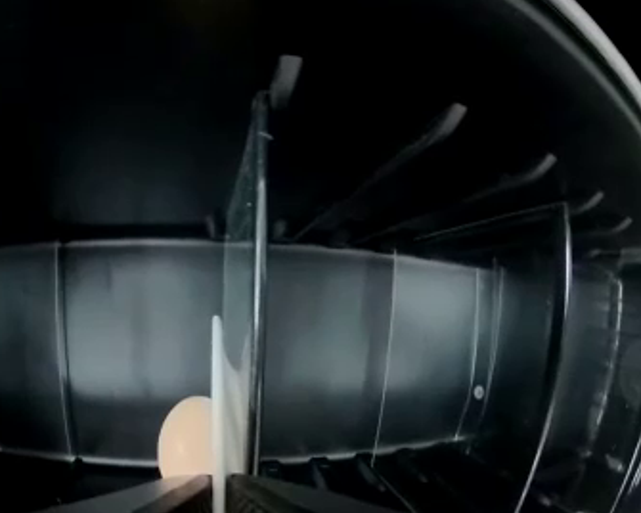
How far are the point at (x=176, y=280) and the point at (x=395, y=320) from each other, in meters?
0.287 meters
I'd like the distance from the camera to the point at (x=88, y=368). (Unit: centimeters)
25.4 centimeters
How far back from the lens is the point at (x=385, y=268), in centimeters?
39.9 centimeters
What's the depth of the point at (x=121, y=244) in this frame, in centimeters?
28.8 centimeters
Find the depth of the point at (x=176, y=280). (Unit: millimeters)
307 millimeters
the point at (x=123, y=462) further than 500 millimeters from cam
No
